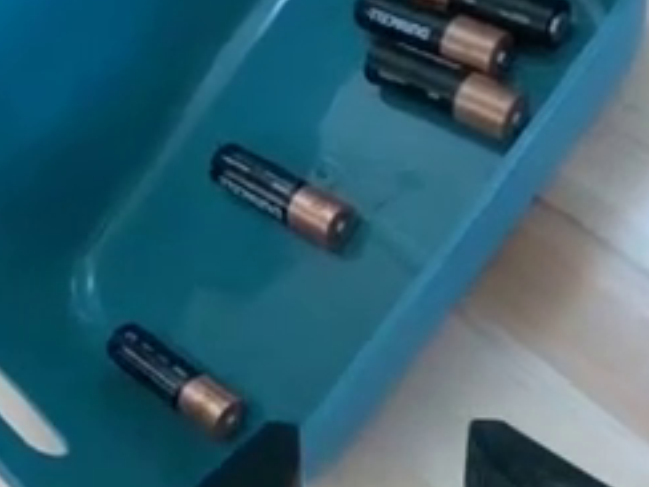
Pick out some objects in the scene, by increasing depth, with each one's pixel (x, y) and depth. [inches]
- black and copper battery: [480, 102], 9.1 in
- black and copper battery: [323, 219], 9.6 in
- black and copper battery: [214, 408], 9.7 in

